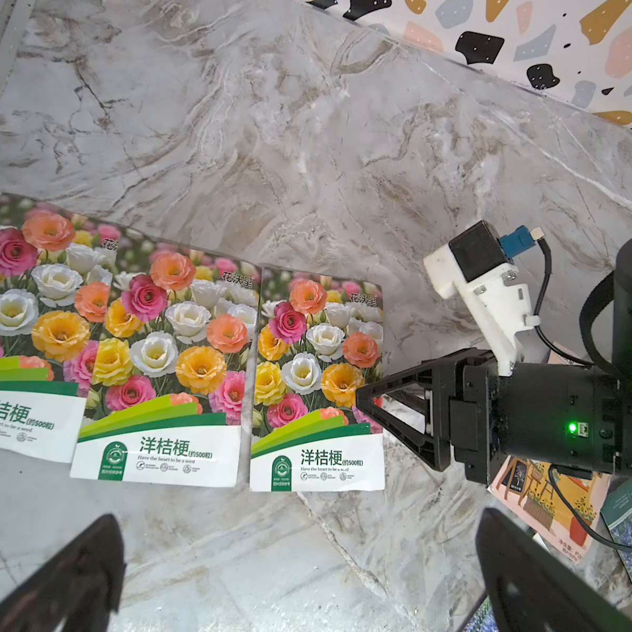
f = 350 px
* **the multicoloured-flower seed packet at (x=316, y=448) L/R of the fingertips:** right
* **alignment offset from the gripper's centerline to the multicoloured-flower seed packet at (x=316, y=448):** 0.5 inches to the right, 5.0 inches down
